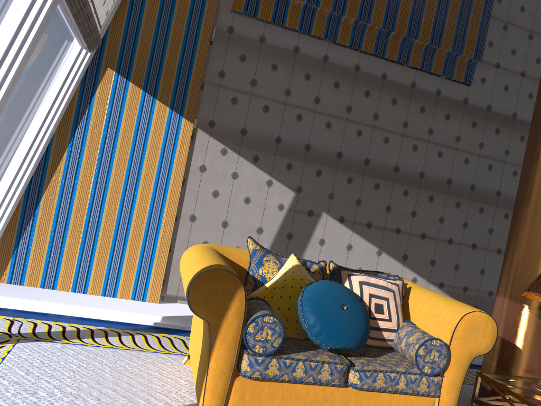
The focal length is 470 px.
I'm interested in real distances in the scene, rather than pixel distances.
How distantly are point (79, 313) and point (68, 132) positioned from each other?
154 cm

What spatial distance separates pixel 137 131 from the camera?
4.19m

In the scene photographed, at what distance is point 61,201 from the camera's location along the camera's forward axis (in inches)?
160

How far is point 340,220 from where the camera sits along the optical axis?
189 inches

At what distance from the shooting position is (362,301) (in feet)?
9.54

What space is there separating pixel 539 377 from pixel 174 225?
3.22 m

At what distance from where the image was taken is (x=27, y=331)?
3.22 m

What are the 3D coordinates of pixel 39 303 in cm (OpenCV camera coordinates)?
(-189, 75, 368)

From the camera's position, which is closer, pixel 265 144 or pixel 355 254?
pixel 265 144

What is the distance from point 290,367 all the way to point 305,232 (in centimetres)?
234

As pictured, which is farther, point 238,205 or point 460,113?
point 460,113

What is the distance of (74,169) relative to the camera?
407 cm

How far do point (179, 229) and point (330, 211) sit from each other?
1519 mm

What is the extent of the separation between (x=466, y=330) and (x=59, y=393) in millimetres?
2254

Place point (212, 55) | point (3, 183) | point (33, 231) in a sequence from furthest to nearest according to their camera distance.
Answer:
1. point (3, 183)
2. point (212, 55)
3. point (33, 231)

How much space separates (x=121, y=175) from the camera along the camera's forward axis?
4.18 metres

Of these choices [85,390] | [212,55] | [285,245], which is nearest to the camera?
[85,390]

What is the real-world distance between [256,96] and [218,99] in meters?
0.37

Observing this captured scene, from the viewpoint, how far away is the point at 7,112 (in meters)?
22.5

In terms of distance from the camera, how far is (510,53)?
5.23 m

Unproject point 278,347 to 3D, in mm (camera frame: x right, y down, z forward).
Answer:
(-9, 717, 2419)

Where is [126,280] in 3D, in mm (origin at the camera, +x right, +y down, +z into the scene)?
(-1398, 655, 4240)
